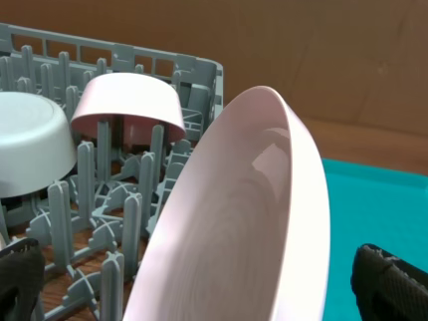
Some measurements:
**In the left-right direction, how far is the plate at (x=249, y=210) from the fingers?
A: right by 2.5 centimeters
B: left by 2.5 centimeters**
A: right by 2.5 centimeters

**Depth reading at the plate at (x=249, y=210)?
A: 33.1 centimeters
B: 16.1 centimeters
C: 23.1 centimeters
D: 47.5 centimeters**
B: 16.1 centimeters

